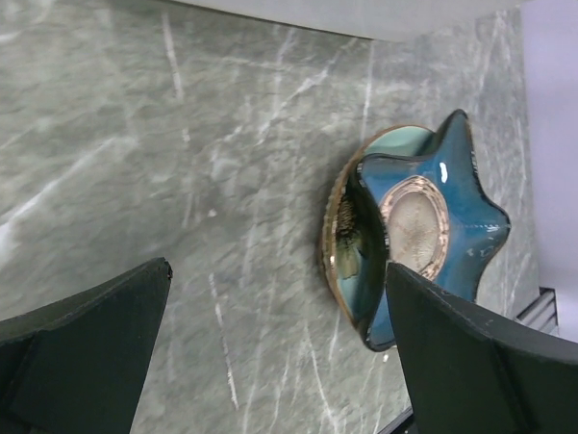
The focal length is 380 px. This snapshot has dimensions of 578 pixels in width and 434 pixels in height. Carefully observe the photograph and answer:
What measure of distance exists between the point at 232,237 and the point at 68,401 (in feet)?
0.644

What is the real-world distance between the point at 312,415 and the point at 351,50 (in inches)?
13.18

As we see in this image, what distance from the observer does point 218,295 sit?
0.271 meters

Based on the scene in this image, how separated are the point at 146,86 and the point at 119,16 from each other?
4.2cm

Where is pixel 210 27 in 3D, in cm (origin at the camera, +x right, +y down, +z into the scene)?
(-5.6, -13.4, 26.8)

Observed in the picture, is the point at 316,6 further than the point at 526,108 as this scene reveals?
No

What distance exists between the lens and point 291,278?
1.021 ft

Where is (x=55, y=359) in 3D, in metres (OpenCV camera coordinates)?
(-0.050, 0.030, 0.079)

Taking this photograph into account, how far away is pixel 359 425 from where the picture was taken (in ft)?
1.187

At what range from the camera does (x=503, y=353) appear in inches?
2.59

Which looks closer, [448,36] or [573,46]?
[448,36]

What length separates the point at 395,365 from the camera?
1.303 feet

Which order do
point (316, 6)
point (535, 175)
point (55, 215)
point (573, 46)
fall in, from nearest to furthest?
point (55, 215), point (316, 6), point (573, 46), point (535, 175)

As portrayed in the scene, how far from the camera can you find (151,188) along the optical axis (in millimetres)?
242

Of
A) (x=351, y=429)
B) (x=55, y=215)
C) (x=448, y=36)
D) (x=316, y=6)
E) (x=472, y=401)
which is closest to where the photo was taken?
(x=472, y=401)

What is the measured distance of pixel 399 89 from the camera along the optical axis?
40.1 cm

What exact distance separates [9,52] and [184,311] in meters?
0.177

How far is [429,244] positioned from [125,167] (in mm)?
269

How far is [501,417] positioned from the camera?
6.6 centimetres

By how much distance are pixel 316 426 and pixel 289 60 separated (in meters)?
0.316

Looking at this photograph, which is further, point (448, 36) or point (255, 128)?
point (448, 36)

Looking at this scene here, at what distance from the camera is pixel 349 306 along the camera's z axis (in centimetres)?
28.8

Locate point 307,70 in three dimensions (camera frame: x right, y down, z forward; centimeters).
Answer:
(1.6, -12.5, 32.3)
